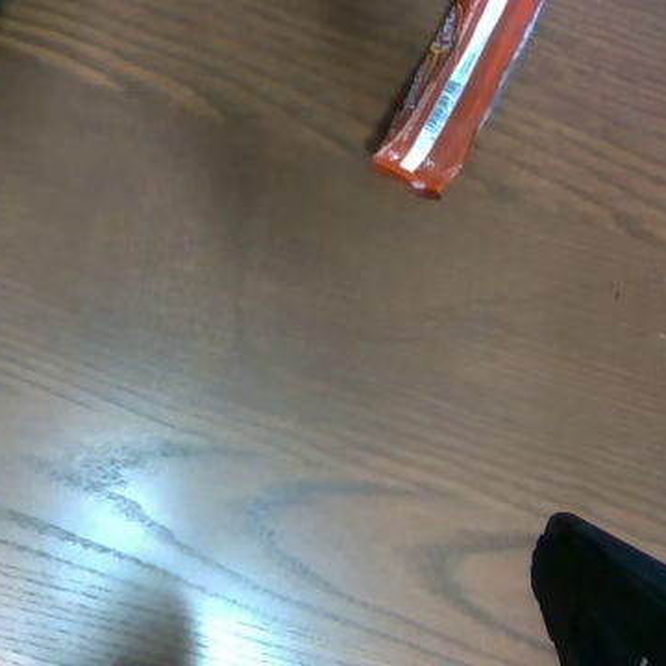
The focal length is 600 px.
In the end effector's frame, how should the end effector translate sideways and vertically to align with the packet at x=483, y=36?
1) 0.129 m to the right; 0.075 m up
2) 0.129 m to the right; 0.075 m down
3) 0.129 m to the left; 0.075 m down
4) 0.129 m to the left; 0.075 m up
1
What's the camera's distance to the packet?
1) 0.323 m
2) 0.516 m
1
